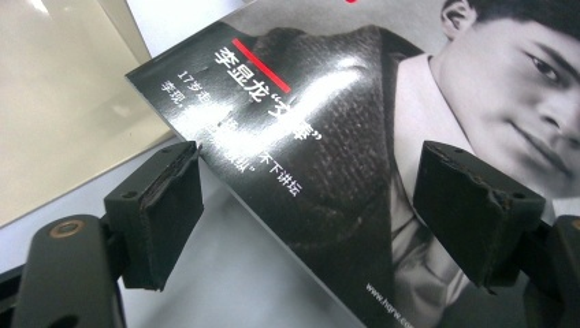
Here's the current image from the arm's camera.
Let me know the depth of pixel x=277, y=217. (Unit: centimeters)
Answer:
approx. 9.3 cm
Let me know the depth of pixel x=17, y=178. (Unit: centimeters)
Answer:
approx. 11.6 cm
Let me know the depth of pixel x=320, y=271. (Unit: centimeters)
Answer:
approx. 8.9 cm
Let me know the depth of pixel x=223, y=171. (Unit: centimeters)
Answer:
approx. 9.6 cm
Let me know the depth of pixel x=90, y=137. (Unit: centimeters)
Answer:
approx. 12.6 cm
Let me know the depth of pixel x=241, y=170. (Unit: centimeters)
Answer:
approx. 9.8 cm
